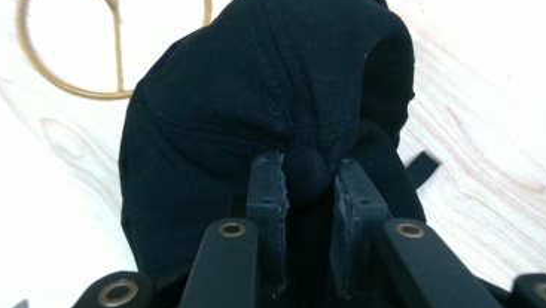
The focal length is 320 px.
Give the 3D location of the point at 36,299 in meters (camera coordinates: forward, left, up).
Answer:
(0.229, 0.169, -0.104)

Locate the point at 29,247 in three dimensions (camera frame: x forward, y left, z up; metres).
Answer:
(0.236, 0.179, -0.069)

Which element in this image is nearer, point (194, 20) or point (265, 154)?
point (265, 154)

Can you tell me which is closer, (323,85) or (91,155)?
(323,85)

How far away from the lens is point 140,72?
0.861 ft

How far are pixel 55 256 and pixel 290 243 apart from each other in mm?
221

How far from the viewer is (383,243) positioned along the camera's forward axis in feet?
0.220

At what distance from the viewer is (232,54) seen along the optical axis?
0.355 ft

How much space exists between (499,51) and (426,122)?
0.093m

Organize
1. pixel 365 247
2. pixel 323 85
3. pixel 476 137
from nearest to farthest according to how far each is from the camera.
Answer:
pixel 365 247, pixel 323 85, pixel 476 137

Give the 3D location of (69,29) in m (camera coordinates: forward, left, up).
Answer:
(0.268, 0.169, 0.104)

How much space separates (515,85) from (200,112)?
0.911 feet

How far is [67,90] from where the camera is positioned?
0.257 meters

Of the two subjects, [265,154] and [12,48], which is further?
[12,48]

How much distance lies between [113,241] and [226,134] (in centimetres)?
17.8

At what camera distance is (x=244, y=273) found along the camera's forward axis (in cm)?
5.6

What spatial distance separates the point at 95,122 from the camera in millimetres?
254

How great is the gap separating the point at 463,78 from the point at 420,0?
77 mm

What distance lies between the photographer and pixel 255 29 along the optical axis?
0.106 m

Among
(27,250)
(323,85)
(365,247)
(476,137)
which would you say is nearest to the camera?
(365,247)

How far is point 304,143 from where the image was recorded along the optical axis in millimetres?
97

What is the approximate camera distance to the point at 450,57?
27.0cm

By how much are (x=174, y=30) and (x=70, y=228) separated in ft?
0.574
